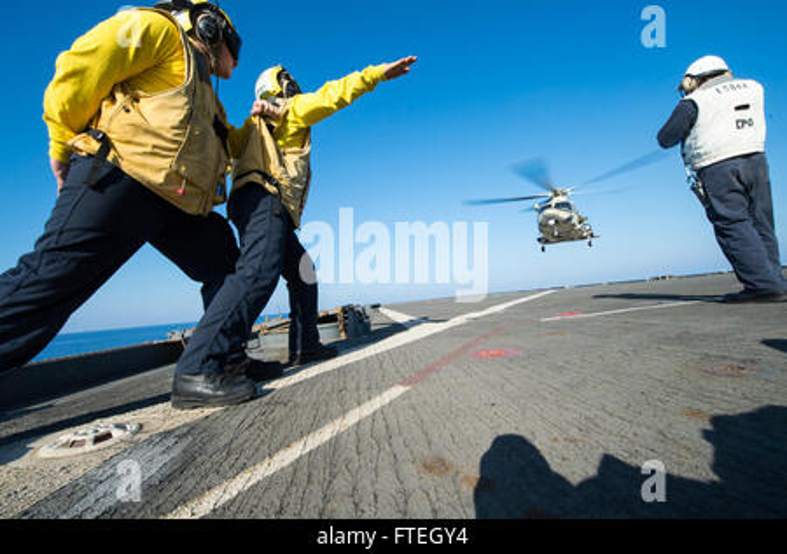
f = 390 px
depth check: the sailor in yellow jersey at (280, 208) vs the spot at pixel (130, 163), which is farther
sailor in yellow jersey at (280, 208)
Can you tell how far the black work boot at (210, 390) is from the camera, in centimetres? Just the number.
128
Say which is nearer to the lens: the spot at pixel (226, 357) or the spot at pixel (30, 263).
spot at pixel (30, 263)
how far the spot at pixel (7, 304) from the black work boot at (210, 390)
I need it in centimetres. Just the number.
58
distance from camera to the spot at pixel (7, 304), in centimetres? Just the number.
106
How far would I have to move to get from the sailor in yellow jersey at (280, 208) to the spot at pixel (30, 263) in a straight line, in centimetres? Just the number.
76
